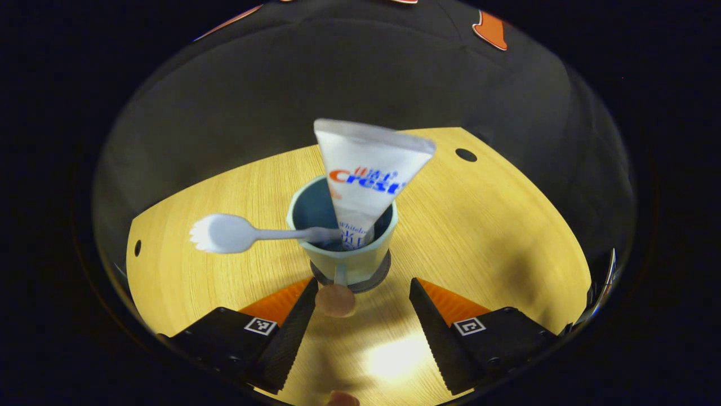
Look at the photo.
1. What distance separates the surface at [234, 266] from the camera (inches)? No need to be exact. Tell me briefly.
7 in from the camera.
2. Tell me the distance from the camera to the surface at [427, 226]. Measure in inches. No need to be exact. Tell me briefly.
Maybe 9 in.
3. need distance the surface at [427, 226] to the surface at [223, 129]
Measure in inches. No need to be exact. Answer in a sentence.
I get 15 in.
